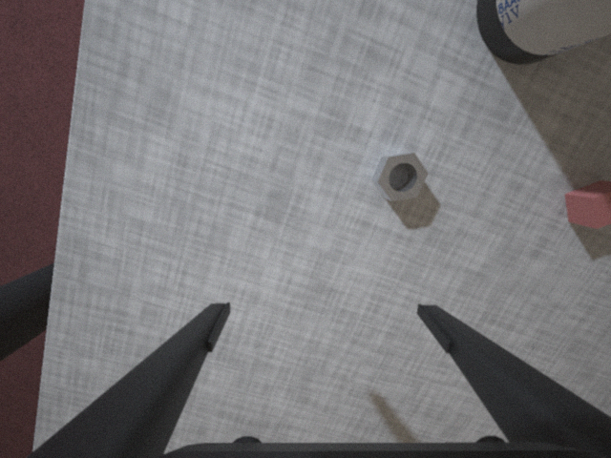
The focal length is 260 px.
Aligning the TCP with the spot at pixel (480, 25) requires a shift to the right.
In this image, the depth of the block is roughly 16 cm.
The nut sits 10 cm from the gripper's fingertips.
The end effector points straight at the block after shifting 16 cm right and 3 cm up.
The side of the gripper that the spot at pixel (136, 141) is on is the left.
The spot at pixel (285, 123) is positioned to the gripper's left.
